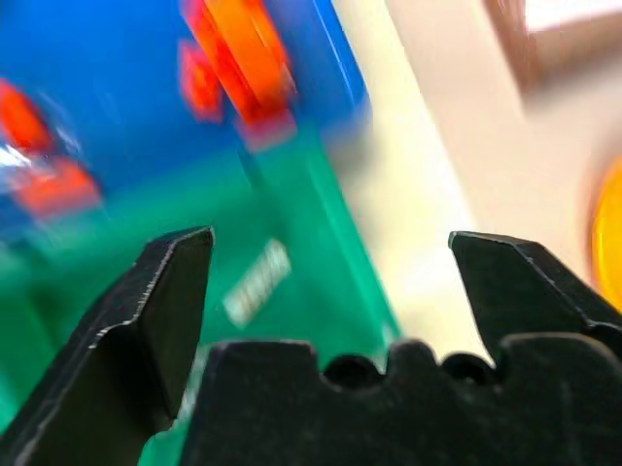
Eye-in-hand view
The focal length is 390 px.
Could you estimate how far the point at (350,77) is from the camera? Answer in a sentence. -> Measured from the camera, the point at (350,77) is 19 cm away.
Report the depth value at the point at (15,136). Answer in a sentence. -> The point at (15,136) sits 18 cm from the camera.
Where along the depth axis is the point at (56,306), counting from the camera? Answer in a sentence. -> Looking through the camera, the point at (56,306) is about 18 cm away.
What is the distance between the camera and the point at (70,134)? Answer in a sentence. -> From where the picture was taken, the point at (70,134) is about 20 cm away.
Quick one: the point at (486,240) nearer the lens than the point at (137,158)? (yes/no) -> Yes
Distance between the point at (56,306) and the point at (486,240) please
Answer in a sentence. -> The distance from the point at (56,306) to the point at (486,240) is 19 cm.
